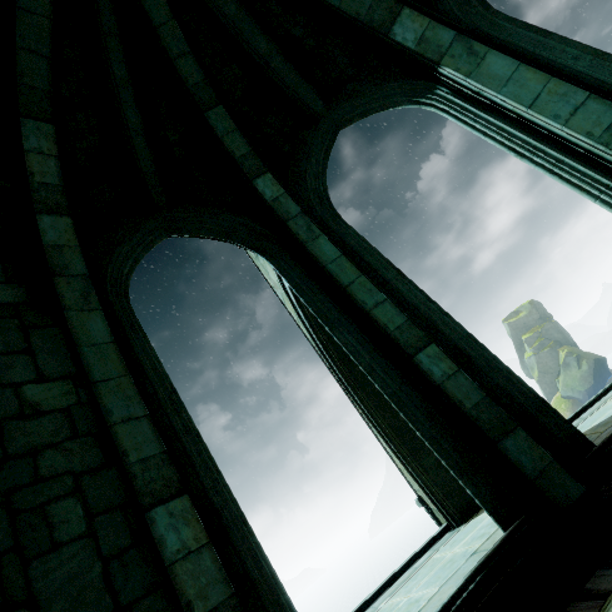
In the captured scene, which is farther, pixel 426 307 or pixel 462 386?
pixel 426 307

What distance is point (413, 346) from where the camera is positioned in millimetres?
4899

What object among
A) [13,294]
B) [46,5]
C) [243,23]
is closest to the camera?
[13,294]

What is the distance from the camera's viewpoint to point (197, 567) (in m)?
2.94

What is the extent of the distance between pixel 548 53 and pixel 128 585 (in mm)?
6854

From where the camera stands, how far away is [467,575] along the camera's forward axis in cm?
389

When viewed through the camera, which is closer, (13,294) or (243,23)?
(13,294)

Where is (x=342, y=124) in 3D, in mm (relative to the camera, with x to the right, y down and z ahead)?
(610, -3106, 6753)

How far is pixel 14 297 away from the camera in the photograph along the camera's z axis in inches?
152

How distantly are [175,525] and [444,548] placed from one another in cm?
477

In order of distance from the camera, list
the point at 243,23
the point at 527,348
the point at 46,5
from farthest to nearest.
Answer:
the point at 527,348 → the point at 243,23 → the point at 46,5

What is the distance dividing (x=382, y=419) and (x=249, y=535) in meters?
4.22

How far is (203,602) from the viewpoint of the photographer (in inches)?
110

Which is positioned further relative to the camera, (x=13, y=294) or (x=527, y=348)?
(x=527, y=348)

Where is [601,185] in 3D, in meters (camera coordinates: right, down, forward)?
(3.48, -1.43, 4.92)

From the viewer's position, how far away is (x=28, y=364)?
11.3ft

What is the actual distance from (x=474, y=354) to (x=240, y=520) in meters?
3.28

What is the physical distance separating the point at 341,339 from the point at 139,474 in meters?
2.97

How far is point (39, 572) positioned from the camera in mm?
2484

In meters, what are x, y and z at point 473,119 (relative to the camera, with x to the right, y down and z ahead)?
(2.38, -2.67, 5.76)

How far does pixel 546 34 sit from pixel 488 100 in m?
0.91

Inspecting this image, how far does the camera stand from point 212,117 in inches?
236

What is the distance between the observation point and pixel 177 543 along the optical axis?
2978mm
